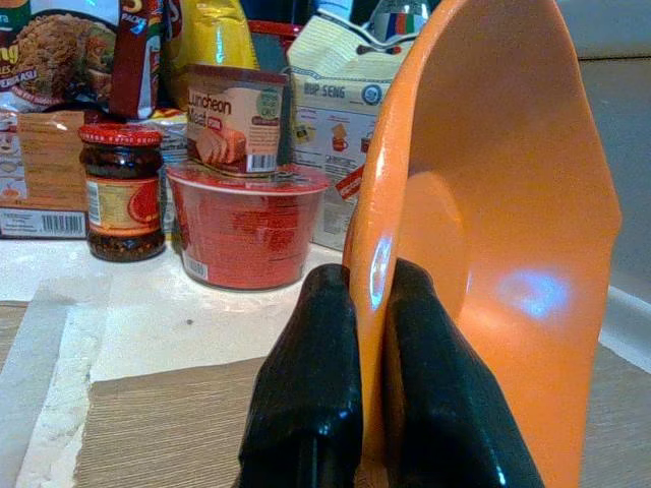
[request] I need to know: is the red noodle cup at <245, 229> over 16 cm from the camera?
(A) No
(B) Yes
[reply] (B) Yes
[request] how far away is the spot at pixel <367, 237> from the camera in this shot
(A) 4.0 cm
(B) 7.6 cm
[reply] (B) 7.6 cm
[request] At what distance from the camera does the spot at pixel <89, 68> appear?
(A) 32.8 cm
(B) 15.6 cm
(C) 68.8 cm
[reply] (A) 32.8 cm
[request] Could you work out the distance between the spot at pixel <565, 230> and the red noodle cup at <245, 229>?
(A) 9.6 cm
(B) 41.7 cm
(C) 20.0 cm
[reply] (C) 20.0 cm
